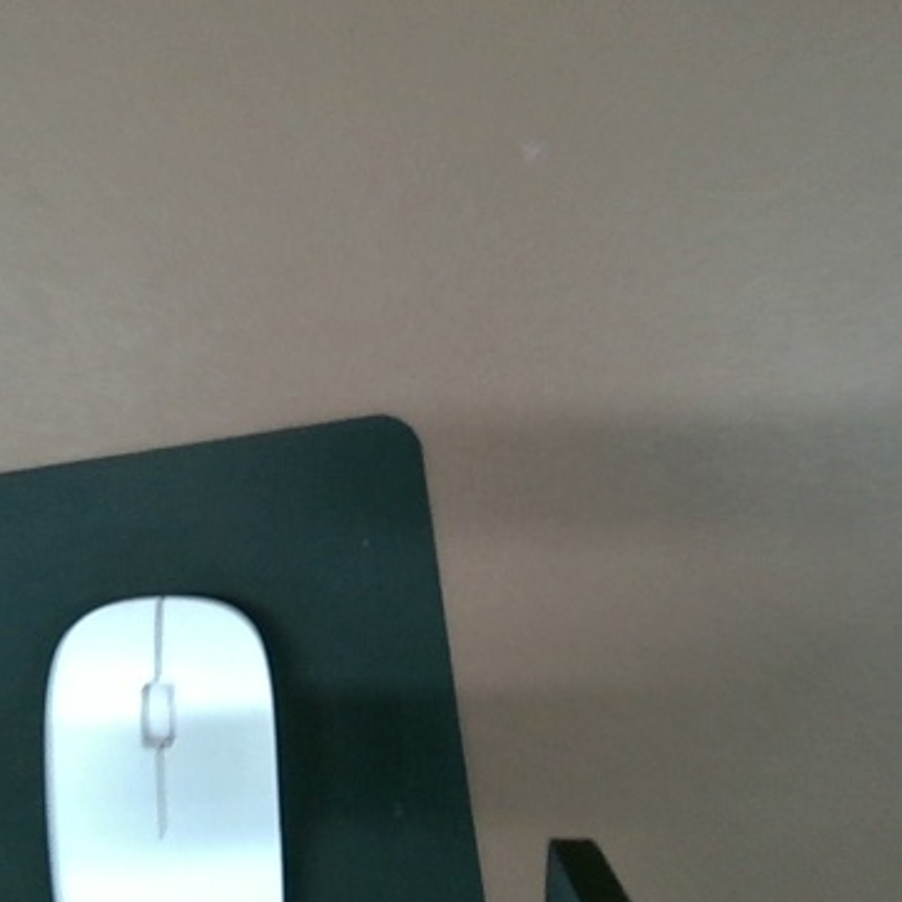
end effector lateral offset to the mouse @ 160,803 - Left by 1.2 in
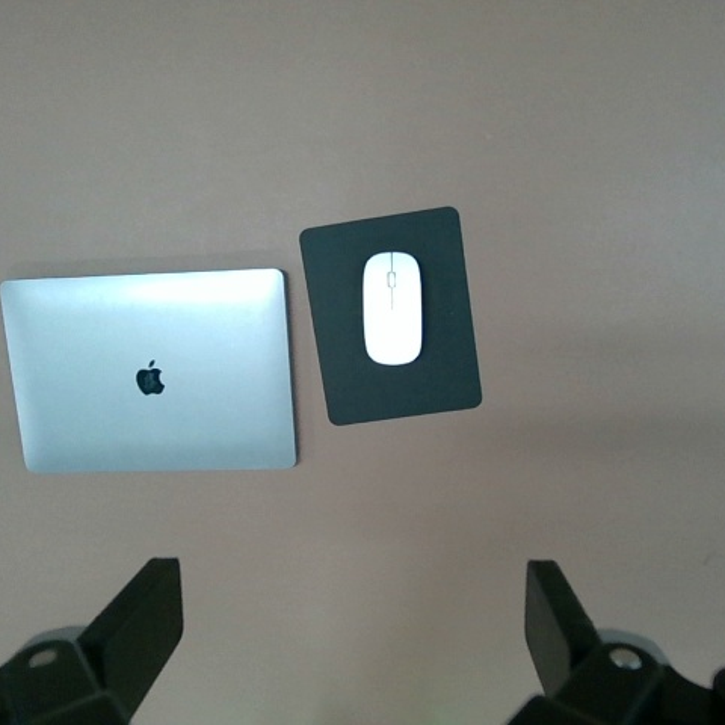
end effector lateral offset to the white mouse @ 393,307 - Right by 0.5 in
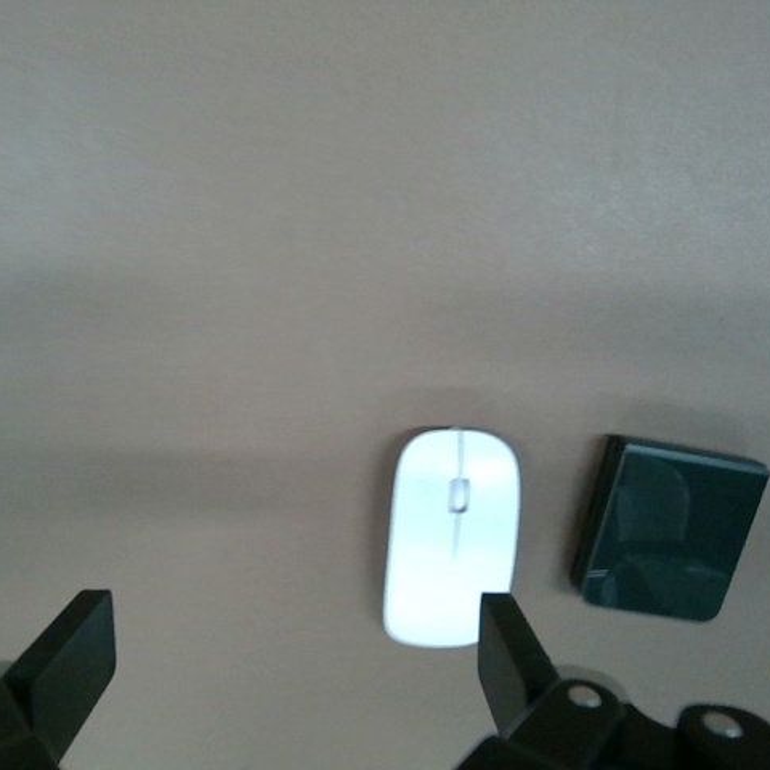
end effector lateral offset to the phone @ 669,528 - Right by 6.7 in
